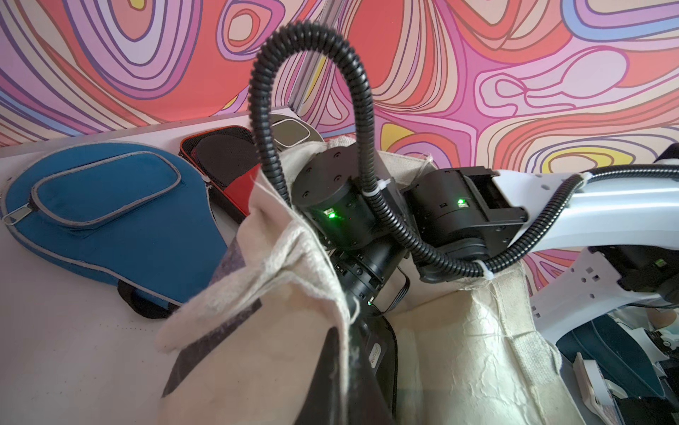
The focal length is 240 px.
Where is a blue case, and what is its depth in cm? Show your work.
Position in the image: (104, 207)
Edge pixels: (83, 275), (156, 148)
Apparent span = sqrt((156 - 83)^2 + (275 - 148)^2) = 146 px
Real span: about 19.8 cm
Depth = focal length * real span / apparent span = 240 * 19.8 / 146 = 32.5 cm
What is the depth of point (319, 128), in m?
0.83
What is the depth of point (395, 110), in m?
0.69
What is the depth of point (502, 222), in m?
0.17
